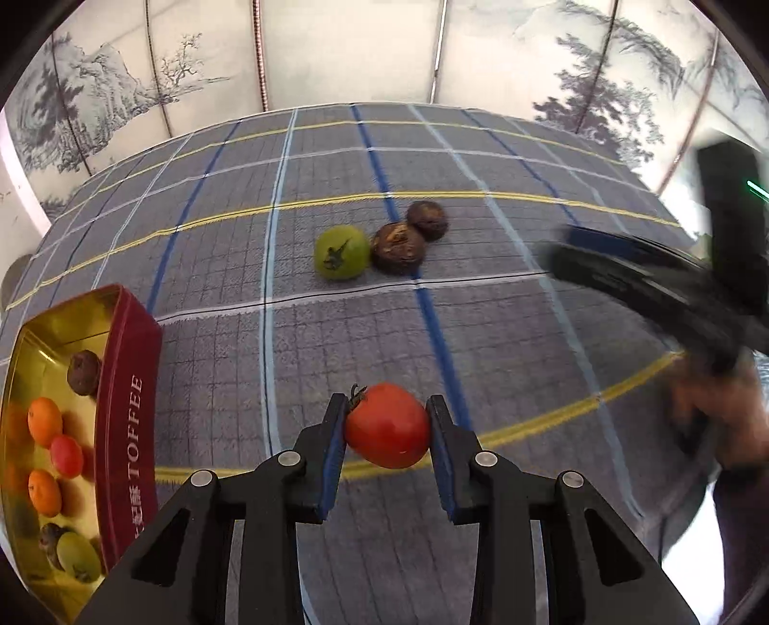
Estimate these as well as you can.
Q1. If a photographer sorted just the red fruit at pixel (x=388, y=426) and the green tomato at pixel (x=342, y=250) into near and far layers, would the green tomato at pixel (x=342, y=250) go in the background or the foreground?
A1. The background.

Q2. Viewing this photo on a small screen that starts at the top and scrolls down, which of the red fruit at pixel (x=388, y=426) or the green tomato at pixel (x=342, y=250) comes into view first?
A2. The green tomato.

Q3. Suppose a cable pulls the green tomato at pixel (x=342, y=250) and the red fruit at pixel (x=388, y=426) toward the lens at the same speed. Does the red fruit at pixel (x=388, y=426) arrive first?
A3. Yes.

